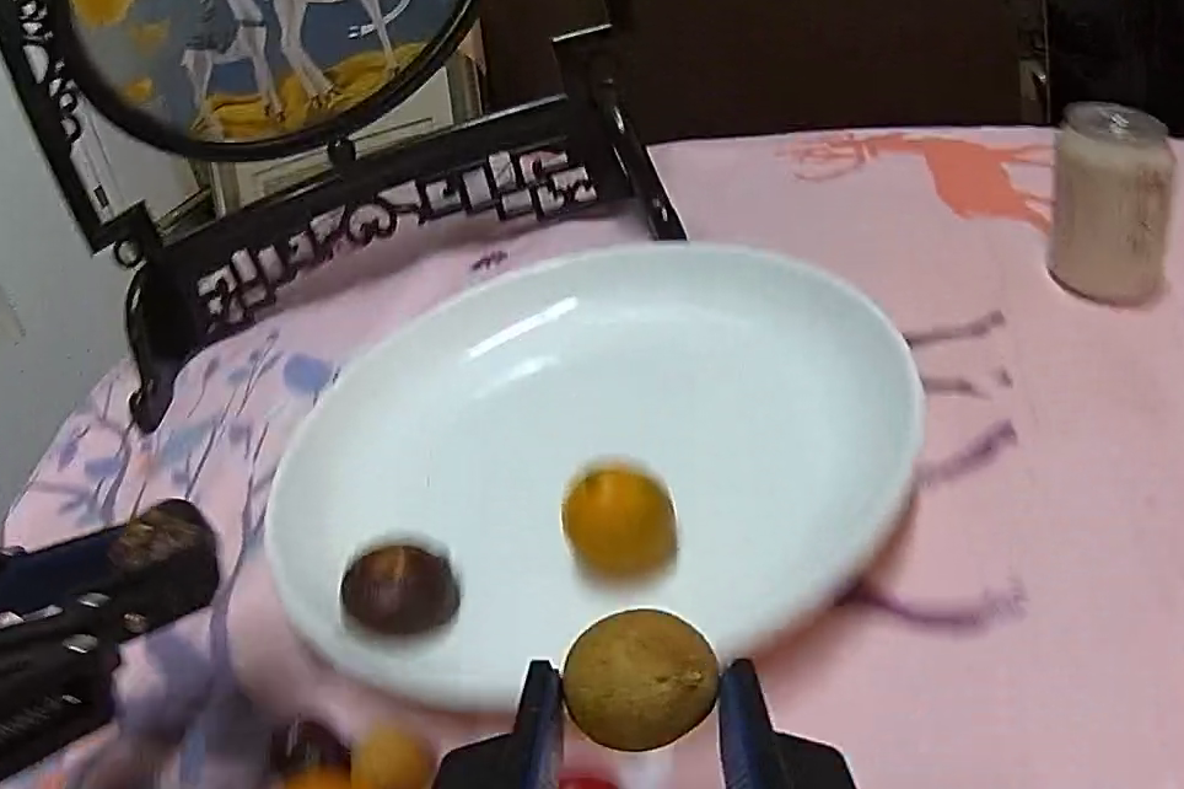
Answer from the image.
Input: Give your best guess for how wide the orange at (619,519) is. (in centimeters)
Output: Approximately 3.5 centimeters.
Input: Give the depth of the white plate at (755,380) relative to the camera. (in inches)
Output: Approximately 12.5 inches.
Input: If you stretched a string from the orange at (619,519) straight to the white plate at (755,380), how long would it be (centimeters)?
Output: Approximately 11.3 centimeters.
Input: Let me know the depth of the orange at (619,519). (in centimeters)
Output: Approximately 23.4 centimeters.
